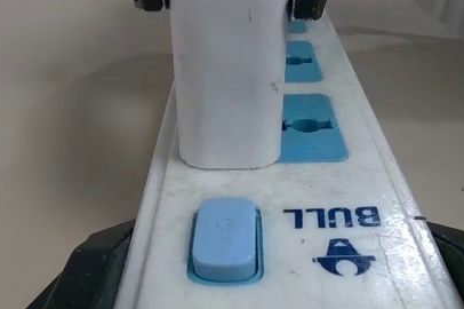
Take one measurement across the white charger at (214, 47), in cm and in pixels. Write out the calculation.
Physical size: about 2.2 cm
Endpoints: (172, 47), (286, 47)
Size in the image = 286 - 172 = 114 px
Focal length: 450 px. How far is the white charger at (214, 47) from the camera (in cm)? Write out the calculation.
Depth = focal length * physical size / size in the image = 450 * 2.2 / 114 = 8.7 cm
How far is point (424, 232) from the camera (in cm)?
8.3
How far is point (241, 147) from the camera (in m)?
0.095
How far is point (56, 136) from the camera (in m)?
0.163
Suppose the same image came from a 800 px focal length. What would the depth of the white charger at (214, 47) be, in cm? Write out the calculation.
Depth = focal length * physical size / size in the image = 800 * 2.2 / 114 = 15.4 cm
